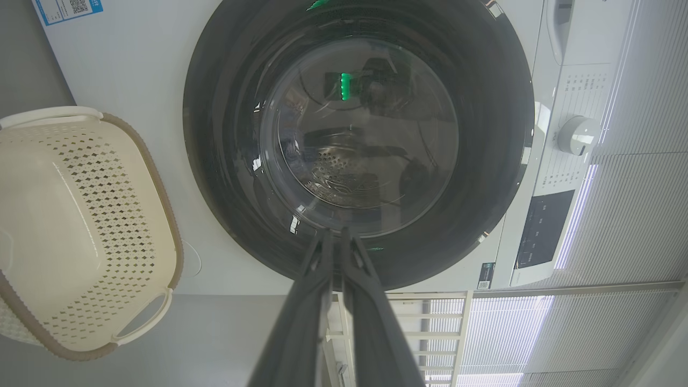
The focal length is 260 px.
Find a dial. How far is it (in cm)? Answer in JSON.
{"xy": [578, 135], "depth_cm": 40.1}
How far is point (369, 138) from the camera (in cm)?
40.0
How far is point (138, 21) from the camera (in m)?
0.338
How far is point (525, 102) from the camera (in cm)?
33.2
